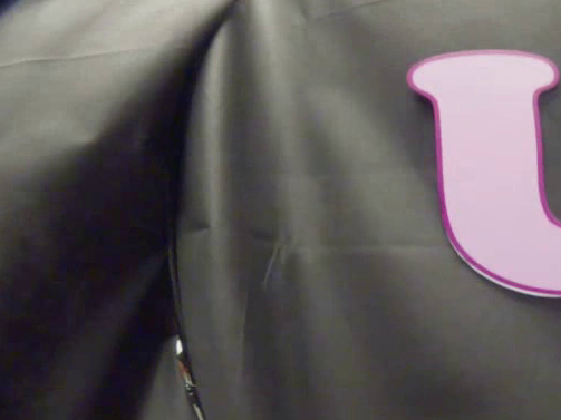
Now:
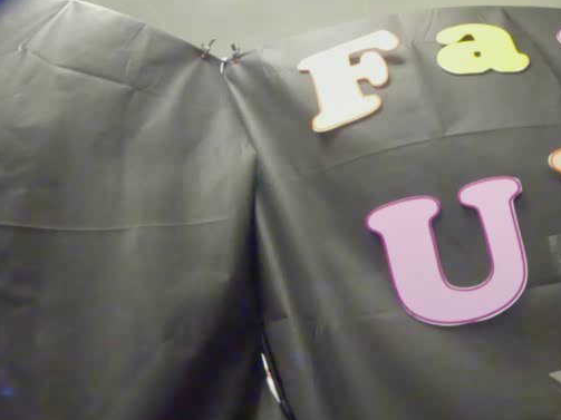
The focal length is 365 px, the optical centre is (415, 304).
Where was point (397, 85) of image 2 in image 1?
out of view
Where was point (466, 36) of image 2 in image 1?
out of view
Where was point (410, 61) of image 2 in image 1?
out of view
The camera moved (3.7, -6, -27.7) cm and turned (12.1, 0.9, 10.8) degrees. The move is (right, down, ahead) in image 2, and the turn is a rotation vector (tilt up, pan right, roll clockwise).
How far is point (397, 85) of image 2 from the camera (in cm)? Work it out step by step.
In image 1: out of view, so can't triangulate
Estimated depth ≈ 64.5 cm
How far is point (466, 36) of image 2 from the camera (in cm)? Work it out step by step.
In image 1: out of view, so can't triangulate
Estimated depth ≈ 65.6 cm
